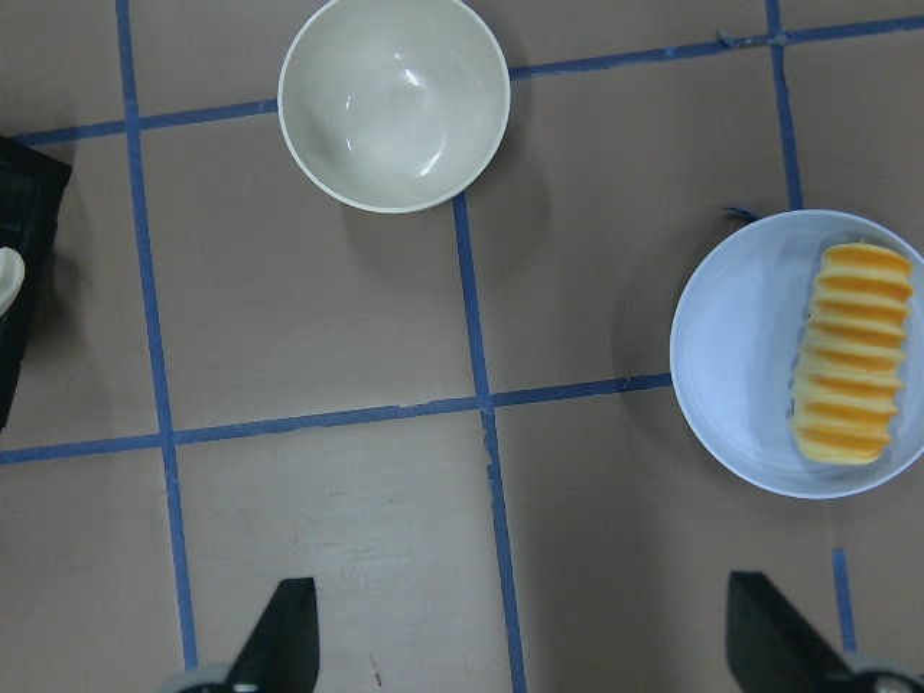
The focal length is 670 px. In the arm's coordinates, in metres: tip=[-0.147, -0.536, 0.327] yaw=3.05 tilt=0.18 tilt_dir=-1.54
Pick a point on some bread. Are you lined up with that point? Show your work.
Bread: pixel (845, 381)
Going straight down, the gripper lands at: (497, 454)
Offset right in the image ≈ 0.232 m
Offset up in the image ≈ 0.049 m
Image right, in the arm's axes = (cos(yaw), sin(yaw)) = (cos(3.05), sin(3.05)) = (-0.996, 0.091)
Image up, in the arm's axes = (-sin(yaw), cos(yaw)) = (-0.091, -0.996)
Move = offset right × image right + offset up × image up = 0.232 × (-0.996, 0.091) + 0.049 × (-0.091, -0.996) = (-0.236, -0.028) m
Target = tip + move = (-0.147, -0.536) + (-0.236, -0.028) = (-0.383, -0.564) m
Length of the move = √((-0.236)² + (-0.028)²) = 0.238 m
Lined up (within 0.02 m)? 0.238 ≥ 0.02, so no
